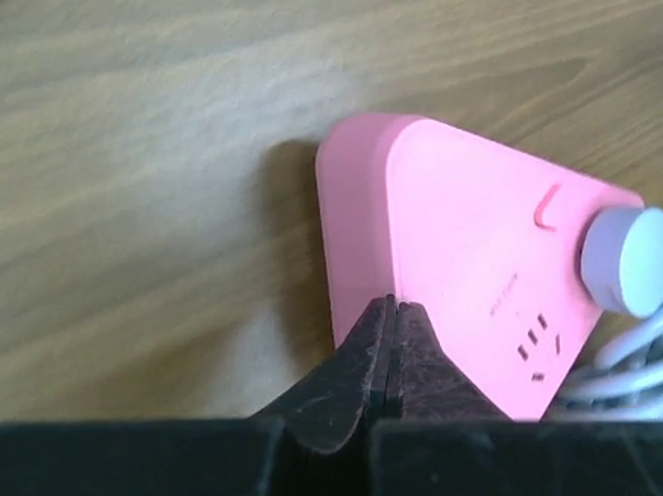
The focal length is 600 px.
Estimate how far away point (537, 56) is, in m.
0.238
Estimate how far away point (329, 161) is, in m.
0.152
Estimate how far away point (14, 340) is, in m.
0.140
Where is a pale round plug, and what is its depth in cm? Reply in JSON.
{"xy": [628, 261], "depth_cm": 18.7}
